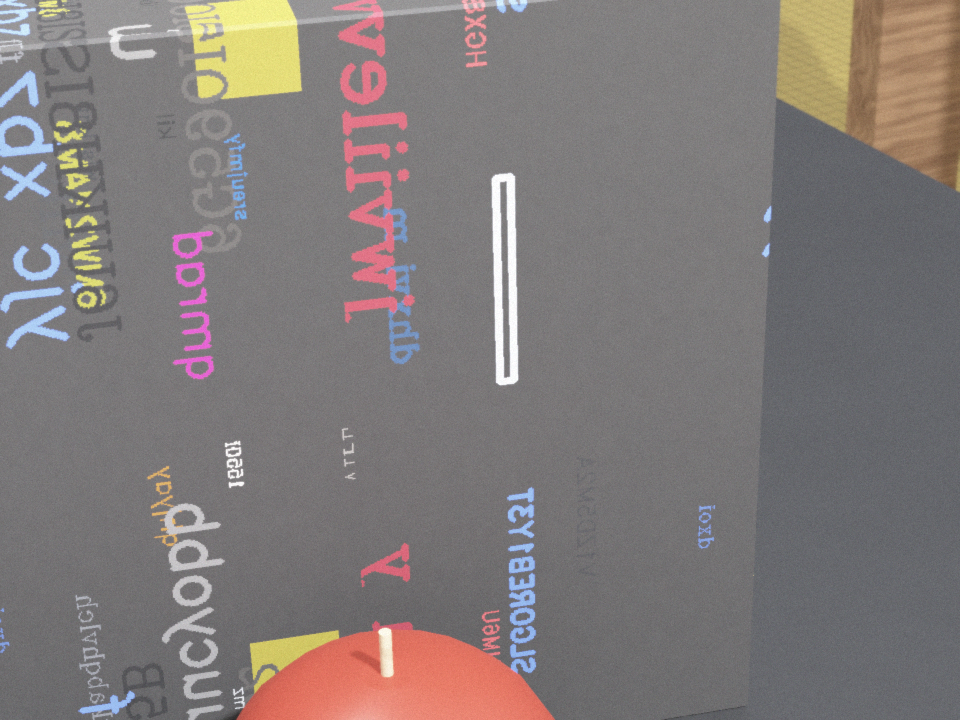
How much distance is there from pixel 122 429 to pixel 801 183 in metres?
0.435

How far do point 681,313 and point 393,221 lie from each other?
0.071 m

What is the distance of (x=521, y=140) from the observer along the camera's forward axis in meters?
0.423

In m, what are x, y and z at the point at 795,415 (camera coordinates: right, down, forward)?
(0.100, 0.018, 0.639)

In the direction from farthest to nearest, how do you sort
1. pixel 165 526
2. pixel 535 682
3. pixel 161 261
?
pixel 535 682
pixel 165 526
pixel 161 261

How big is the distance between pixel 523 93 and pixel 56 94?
95 mm

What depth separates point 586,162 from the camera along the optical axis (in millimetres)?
428

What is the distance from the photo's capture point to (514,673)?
16.67 inches

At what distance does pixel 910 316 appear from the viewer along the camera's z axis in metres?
0.699

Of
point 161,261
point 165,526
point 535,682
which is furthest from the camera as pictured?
point 535,682

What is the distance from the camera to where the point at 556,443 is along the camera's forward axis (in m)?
0.459

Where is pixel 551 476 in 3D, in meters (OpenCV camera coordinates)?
(0.016, 0.027, 0.462)

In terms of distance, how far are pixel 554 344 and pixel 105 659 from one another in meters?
0.125

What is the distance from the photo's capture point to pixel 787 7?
3964mm

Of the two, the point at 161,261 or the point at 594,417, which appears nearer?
the point at 161,261

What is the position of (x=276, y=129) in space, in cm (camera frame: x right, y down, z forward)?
(-4.1, -4.7, 40.9)

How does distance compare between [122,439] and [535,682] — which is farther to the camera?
[535,682]

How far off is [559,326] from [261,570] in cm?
8.7

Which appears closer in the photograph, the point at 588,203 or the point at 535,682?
the point at 588,203

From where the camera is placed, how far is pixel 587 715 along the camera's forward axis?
1.629 ft

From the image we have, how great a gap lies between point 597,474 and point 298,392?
0.074 metres

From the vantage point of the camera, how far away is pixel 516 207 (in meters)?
0.430

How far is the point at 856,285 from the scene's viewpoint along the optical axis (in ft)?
2.368
